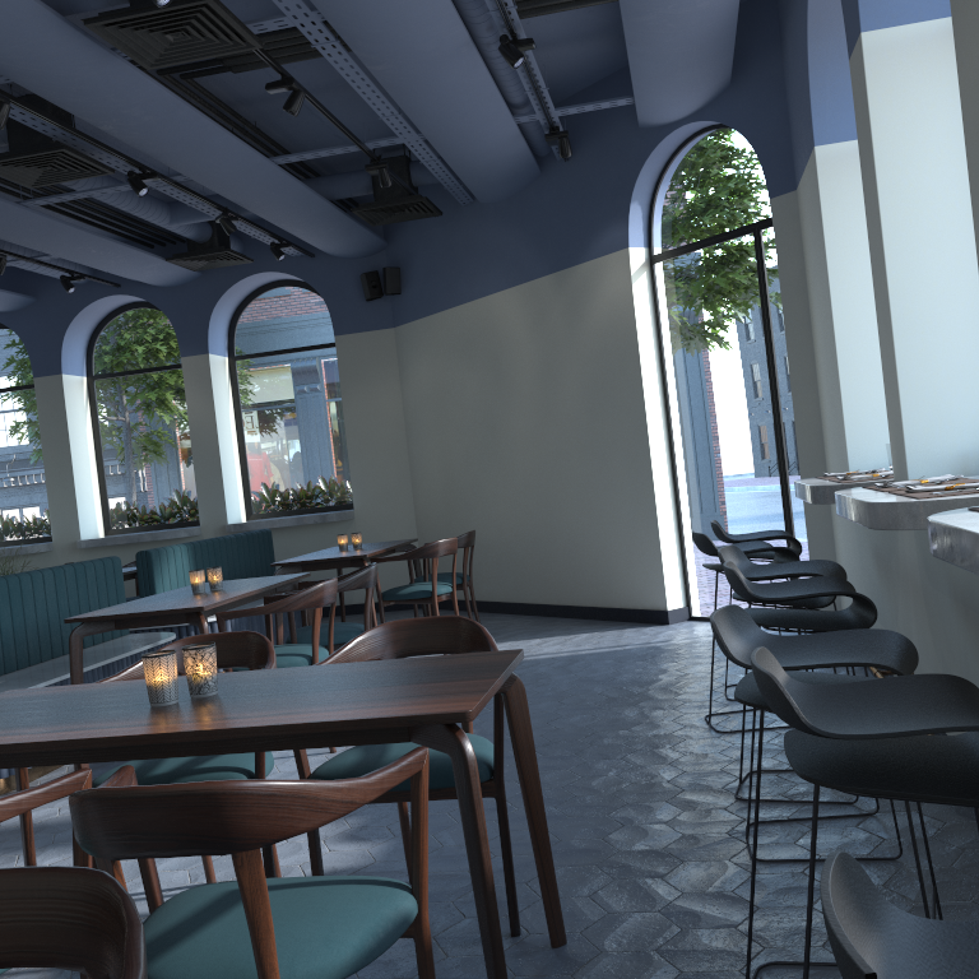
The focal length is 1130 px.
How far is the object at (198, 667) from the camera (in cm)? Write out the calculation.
Edges: (198, 643), (203, 696)
Physical span ≈ 12.6 cm
Span in pixels = √((203 − 198)² + (696 − 643)²) = 53 px
Depth = focal length × physical span / span in pixels = 1130 × 12.6 / 53 = 268.6 cm
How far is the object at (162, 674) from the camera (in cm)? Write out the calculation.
Edges: (158, 650), (163, 706)
Physical span ≈ 12.9 cm
Span in pixels = √((163 − 158)² + (706 − 650)²) = 56 px
Depth = focal length × physical span / span in pixels = 1130 × 12.9 / 56 = 260.3 cm
